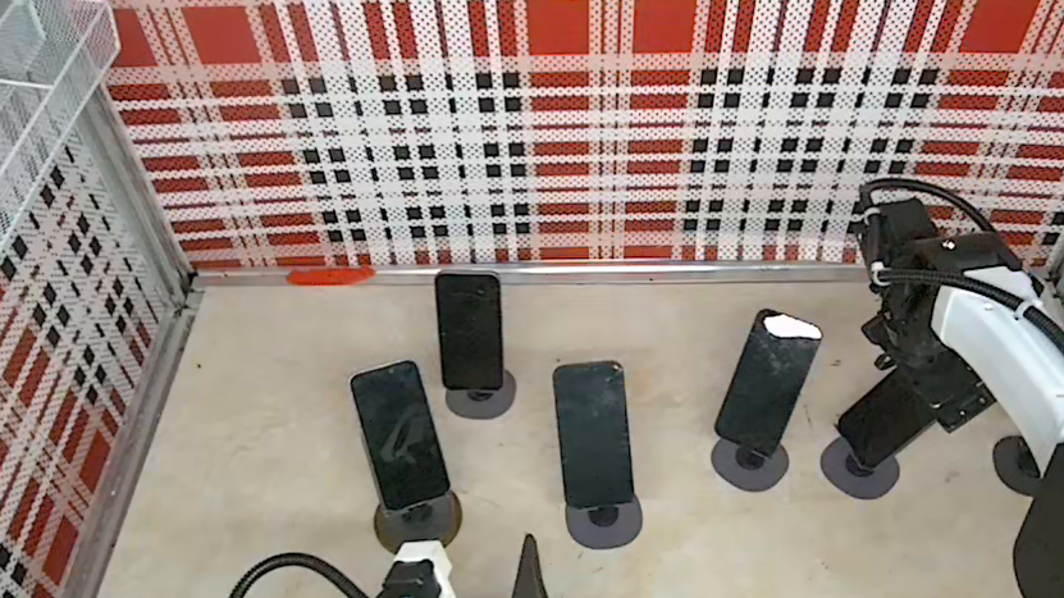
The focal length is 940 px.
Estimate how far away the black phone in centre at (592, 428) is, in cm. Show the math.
Edges: (586, 360), (599, 496)
Physical span ~ 13.7 cm
Apparent span = sqrt((599 - 586)**2 + (496 - 360)**2) = 137 px
Distance = focal length * physical span / apparent span = 940 * 13.7 / 137 = 94.0 cm
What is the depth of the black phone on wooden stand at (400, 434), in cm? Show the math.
Edges: (383, 365), (417, 503)
Physical span ~ 14.2 cm
Apparent span = sqrt((417 - 383)**2 + (503 - 365)**2) = 142 px
Distance = focal length * physical span / apparent span = 940 * 14.2 / 142 = 94.0 cm
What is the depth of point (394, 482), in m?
0.94
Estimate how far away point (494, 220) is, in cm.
124.1
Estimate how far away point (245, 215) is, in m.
1.21
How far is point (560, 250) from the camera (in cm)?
126.7
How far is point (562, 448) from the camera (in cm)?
94.0
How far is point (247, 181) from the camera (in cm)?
116.7
